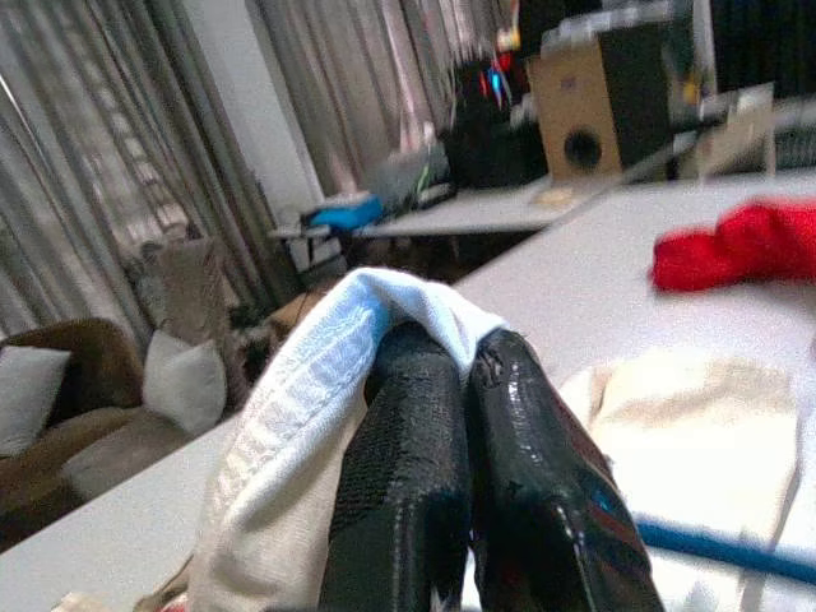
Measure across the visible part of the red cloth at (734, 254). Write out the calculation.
Actual span ≈ 8.8 cm
Endpoints: (731, 212), (737, 281)
Span in the image = √((737 - 731)² + (281 - 212)²) = 69 px
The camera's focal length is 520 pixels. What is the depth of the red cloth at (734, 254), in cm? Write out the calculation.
Distance from the camera = focal length × actual span / span in the image = 520 × 8.8 / 69 = 66.3 cm
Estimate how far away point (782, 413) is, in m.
0.409
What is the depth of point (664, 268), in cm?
69.6
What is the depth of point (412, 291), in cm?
8.7
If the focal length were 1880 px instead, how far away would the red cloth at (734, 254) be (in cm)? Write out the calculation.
Distance from the camera = focal length × actual span / span in the image = 1880 × 8.8 / 69 = 239.8 cm
